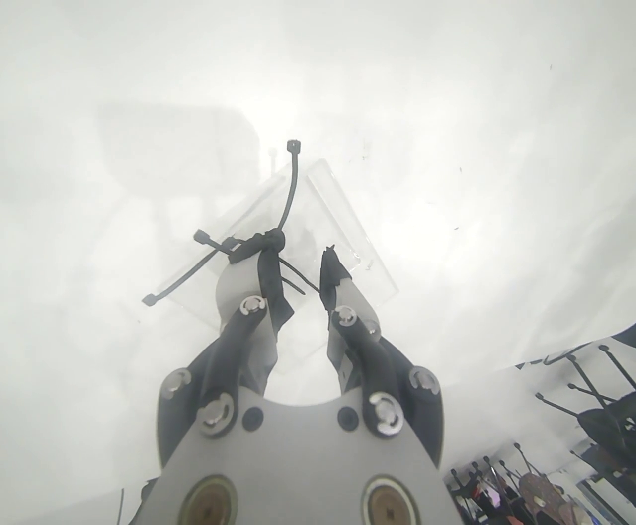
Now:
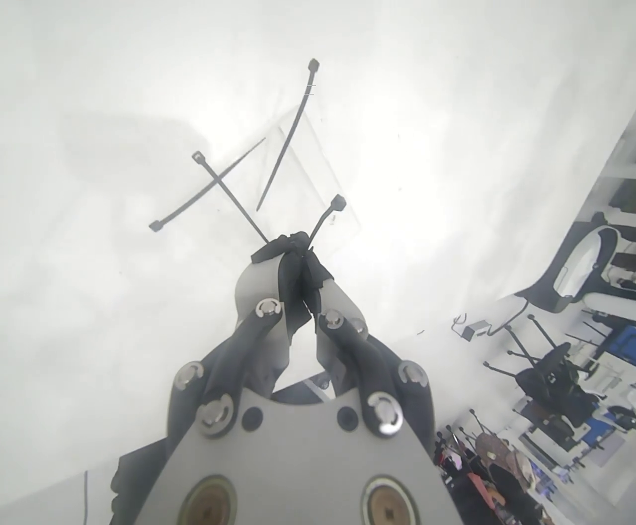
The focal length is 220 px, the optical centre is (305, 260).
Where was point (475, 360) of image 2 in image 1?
[525, 390]
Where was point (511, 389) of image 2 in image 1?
[569, 427]
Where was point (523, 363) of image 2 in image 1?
[589, 401]
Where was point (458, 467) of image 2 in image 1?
[495, 505]
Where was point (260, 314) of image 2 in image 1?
moved
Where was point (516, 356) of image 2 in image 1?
[580, 391]
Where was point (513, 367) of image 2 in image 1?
[574, 404]
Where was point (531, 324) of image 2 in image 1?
[603, 357]
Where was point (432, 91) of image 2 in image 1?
[509, 116]
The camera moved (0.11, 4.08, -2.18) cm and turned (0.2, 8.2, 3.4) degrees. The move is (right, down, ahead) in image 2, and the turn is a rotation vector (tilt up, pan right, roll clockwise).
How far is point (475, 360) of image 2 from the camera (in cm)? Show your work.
Same point in image 1: (525, 390)
Lens distortion: small
Corrected for the turn = (525, 390) rotated by (-0.2, -8.2, -3.4) degrees = (476, 365)
Shift in y = 365 - 360 = 5 px, too small to triangulate
Depth ≈ 241.4 cm
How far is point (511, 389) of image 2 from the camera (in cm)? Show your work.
Same point in image 1: (569, 427)
Lens distortion: small
Corrected for the turn = (569, 427) rotated by (-0.2, -8.2, -3.4) degrees = (511, 392)
Shift in y = 392 - 389 = 3 px, too small to triangulate
Depth ≈ 345.5 cm
